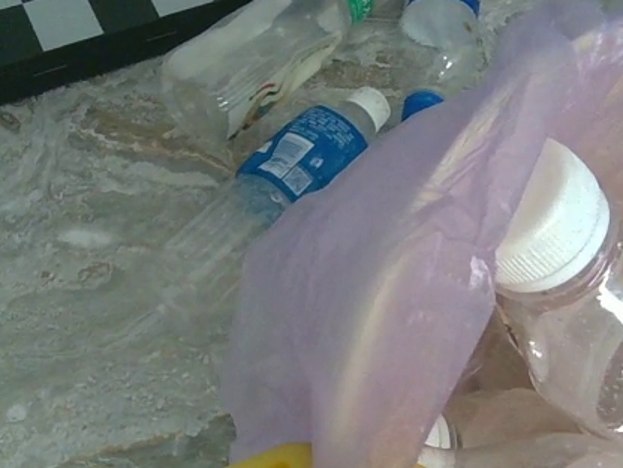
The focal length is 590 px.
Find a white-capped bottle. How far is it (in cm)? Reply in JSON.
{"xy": [228, 75], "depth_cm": 36.7}
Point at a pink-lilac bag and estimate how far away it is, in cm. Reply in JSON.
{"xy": [367, 288], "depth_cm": 8.3}
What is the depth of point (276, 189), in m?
0.352
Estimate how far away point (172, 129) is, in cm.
42.0
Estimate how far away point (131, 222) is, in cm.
39.3
